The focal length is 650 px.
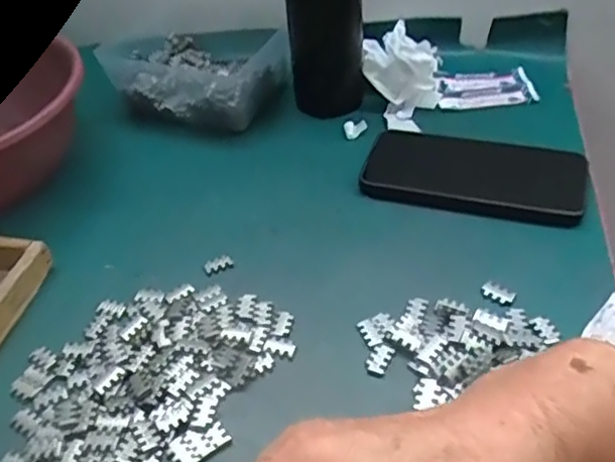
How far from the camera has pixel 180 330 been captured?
0.41 metres

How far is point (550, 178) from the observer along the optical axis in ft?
1.66

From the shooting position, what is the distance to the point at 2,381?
40.0cm

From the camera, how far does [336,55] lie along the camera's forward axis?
0.57 meters

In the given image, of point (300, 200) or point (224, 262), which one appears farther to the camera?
point (300, 200)

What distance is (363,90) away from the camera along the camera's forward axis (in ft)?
1.95

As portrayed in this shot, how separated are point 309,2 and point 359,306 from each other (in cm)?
26.8

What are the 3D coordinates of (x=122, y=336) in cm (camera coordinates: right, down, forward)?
(-11.9, 6.8, 41.7)

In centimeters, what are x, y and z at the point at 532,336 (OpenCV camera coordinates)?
(13.4, 6.3, 38.5)

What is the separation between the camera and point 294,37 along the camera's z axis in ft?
1.86

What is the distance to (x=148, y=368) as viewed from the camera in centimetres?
39.4

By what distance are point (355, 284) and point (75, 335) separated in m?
0.19

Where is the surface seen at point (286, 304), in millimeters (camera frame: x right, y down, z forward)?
(-14, 49, 430)

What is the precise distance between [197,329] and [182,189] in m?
0.16

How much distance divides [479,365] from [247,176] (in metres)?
0.26

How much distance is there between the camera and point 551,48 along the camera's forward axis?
60.5cm

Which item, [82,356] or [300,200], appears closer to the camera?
[82,356]

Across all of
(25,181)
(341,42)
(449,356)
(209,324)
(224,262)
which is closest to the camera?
(449,356)

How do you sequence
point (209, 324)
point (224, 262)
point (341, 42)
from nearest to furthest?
point (209, 324)
point (224, 262)
point (341, 42)

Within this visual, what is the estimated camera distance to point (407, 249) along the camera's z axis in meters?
0.46

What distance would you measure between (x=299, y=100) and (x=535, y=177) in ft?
0.74

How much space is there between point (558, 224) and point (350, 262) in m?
0.15

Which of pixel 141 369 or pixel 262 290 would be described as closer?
pixel 141 369
